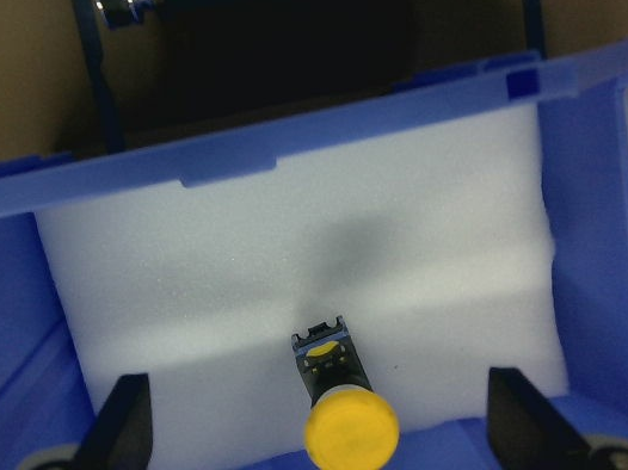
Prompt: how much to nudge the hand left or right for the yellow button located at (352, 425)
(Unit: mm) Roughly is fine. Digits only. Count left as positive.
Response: -20

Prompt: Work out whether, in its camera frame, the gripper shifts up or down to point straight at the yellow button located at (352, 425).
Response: down

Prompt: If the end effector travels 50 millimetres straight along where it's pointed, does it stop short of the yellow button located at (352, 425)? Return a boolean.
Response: True

